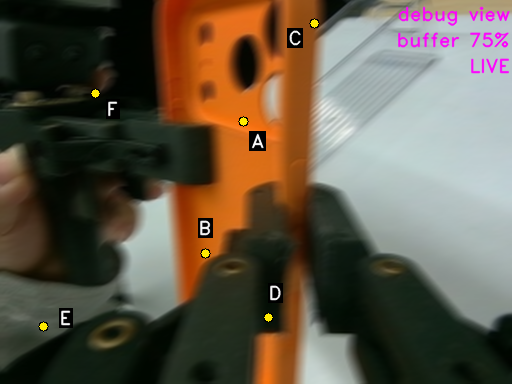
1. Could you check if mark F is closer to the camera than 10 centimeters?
no
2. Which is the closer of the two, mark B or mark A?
mark A
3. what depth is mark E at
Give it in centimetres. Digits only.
21.9
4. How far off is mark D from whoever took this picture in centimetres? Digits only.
7.4
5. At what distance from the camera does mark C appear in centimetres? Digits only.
7.2
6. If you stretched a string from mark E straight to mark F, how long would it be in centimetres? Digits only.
14.9
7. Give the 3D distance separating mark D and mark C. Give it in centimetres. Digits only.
6.3
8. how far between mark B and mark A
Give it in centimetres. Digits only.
6.6
